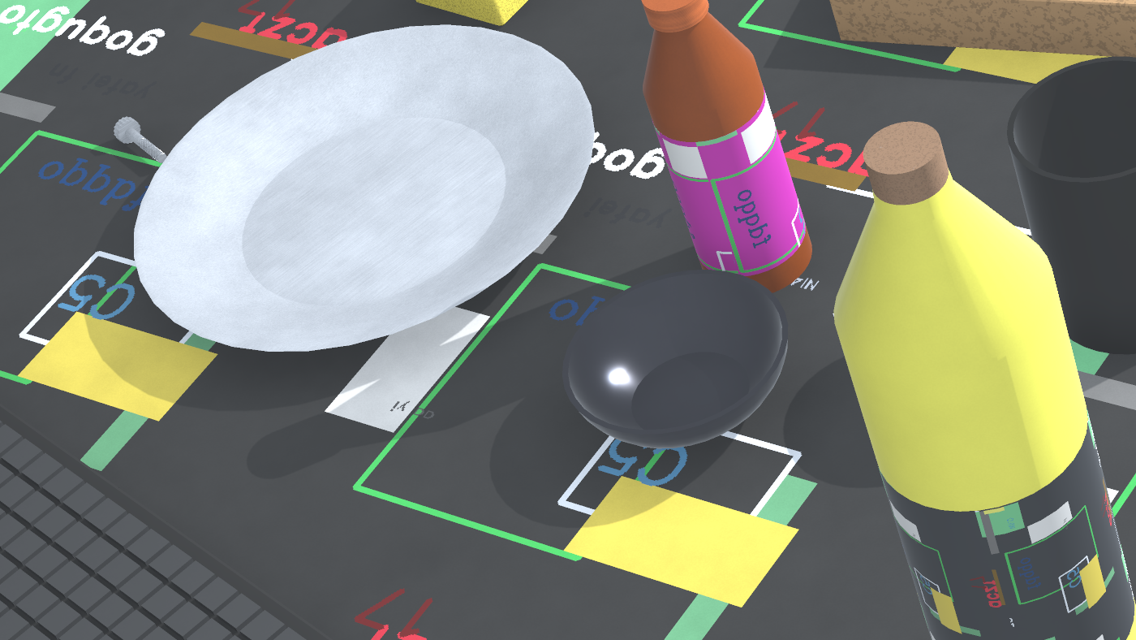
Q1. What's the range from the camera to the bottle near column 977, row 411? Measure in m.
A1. 1.41 meters

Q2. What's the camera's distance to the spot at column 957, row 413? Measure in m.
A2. 1.41 meters

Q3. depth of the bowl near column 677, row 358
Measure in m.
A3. 1.79 meters

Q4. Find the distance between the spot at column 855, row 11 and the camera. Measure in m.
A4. 1.92 meters

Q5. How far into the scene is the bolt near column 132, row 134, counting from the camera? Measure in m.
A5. 2.04 meters

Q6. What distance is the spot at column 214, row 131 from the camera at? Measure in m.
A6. 2.00 meters

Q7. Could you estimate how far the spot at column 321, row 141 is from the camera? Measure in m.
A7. 2.00 meters

